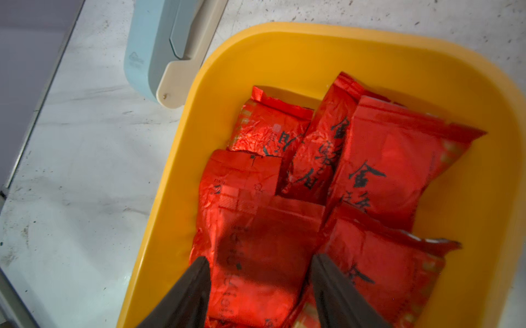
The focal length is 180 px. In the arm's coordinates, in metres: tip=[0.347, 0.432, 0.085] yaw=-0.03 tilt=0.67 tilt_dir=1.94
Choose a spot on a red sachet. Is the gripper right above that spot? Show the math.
Red sachet: at (402, 146)
Spot straight below the gripper: (267, 255)
Error right in the picture: about 0.070 m
Error up in the picture: about 0.057 m
Picture right, in the arm's axes = (cos(yaw), sin(yaw)) = (cos(-0.03), sin(-0.03)) = (1.000, -0.030)
Picture up, in the arm's axes = (-sin(yaw), cos(yaw)) = (0.030, 1.000)
Move = error right * picture right + error up * picture up = 0.070 * (1.000, -0.030) + 0.057 * (0.030, 1.000) = (0.072, 0.055) m
New position = tip + move = (0.347, 0.432) + (0.072, 0.055) = (0.419, 0.487) m
Distance to move = sqrt(0.072^2 + 0.055^2) = 0.091 m
Lined up (within 0.02 m)? 0.091 >= 0.02, so no
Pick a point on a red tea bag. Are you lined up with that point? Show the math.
Red tea bag: at (269, 131)
Spot straight below the gripper: (267, 255)
Error right in the picture: about -0.004 m
Error up in the picture: about 0.076 m
Picture right, in the arm's axes = (cos(yaw), sin(yaw)) = (cos(-0.03), sin(-0.03)) = (1.000, -0.030)
Picture up, in the arm's axes = (-sin(yaw), cos(yaw)) = (0.030, 1.000)
Move = error right * picture right + error up * picture up = -0.004 * (1.000, -0.030) + 0.076 * (0.030, 1.000) = (-0.002, 0.076) m
New position = tip + move = (0.347, 0.432) + (-0.002, 0.076) = (0.345, 0.508) m
Distance to move = sqrt((-0.002)^2 + 0.076^2) = 0.076 m
Lined up (within 0.02 m)? 0.076 >= 0.02, so no
